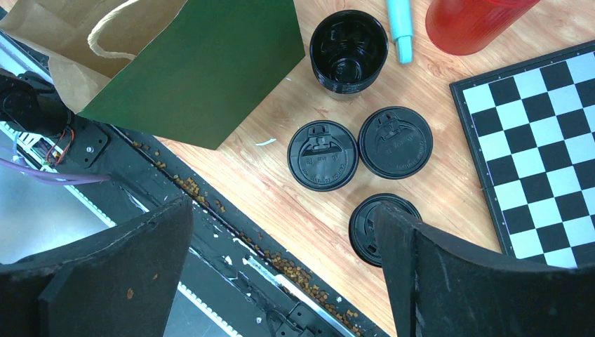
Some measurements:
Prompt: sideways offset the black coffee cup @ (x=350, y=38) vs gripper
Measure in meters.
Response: Right 0.078 meters

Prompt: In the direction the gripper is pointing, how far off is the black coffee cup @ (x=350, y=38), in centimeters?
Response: 29.6 centimeters

